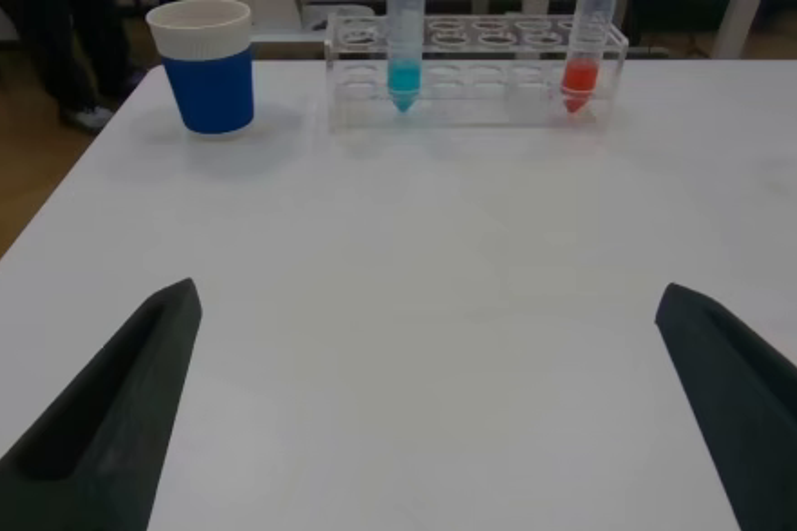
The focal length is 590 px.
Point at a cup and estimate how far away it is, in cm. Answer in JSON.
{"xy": [209, 51], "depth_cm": 42.7}
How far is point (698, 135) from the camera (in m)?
0.493
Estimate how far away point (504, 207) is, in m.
0.412
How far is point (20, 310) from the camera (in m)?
0.332
